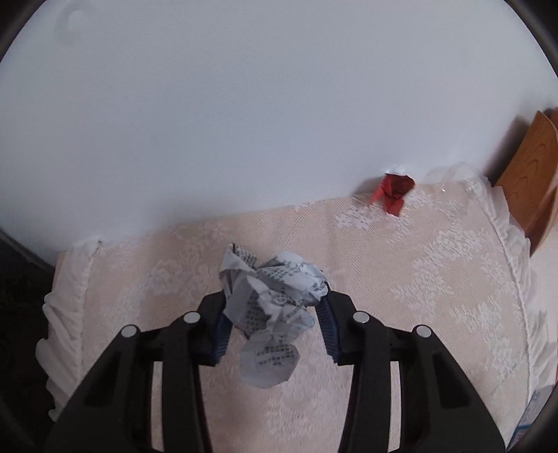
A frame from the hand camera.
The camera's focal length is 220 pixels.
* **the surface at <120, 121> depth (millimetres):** 114
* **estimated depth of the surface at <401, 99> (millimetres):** 134
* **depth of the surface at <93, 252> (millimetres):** 210
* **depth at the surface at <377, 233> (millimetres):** 200
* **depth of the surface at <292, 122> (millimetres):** 149
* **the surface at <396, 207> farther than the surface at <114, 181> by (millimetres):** 30
